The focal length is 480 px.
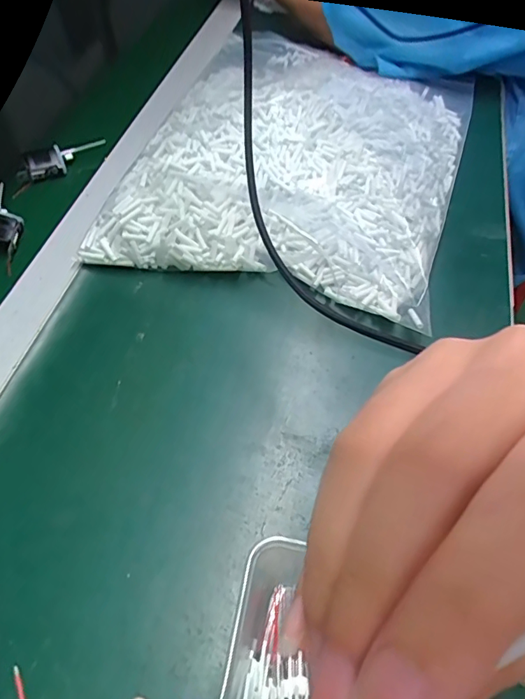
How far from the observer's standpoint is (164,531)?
32.1 cm

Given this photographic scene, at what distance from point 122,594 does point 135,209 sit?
31.5 centimetres

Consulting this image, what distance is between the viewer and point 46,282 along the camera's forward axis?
443 mm

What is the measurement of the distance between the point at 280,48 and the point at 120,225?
395 mm

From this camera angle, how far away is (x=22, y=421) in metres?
0.366

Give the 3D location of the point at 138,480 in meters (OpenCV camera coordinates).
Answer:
(-0.088, 0.093, 0.342)

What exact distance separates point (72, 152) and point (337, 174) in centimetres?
31.1

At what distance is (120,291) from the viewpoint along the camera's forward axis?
44.0 cm

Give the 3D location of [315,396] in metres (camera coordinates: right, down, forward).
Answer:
(0.042, 0.037, 0.379)

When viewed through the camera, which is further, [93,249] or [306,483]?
[93,249]

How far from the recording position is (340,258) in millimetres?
426

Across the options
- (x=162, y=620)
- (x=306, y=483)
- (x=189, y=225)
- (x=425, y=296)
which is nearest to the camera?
(x=162, y=620)

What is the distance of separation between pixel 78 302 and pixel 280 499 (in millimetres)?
248

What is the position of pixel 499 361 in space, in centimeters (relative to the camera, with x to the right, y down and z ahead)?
(5.1, 0.3, 10.4)

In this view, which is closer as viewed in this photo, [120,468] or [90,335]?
[120,468]

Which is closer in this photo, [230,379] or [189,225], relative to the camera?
[230,379]

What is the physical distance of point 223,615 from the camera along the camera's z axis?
0.965 ft

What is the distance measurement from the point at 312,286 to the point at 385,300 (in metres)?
0.065

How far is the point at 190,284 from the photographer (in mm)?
448

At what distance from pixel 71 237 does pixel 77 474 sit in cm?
23.5

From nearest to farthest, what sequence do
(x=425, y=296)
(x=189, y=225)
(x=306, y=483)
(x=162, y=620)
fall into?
(x=162, y=620) → (x=306, y=483) → (x=425, y=296) → (x=189, y=225)

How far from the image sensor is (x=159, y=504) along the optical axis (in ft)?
1.089

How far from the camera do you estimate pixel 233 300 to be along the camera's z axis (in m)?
0.438
